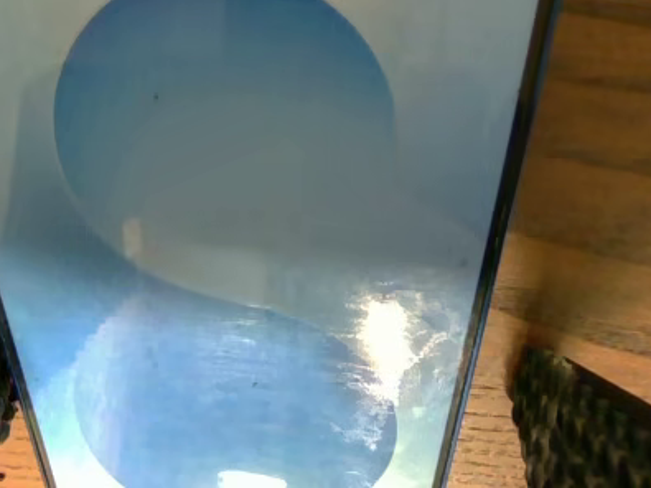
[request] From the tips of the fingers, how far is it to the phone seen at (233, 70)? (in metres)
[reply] My estimate: 0.058 metres.
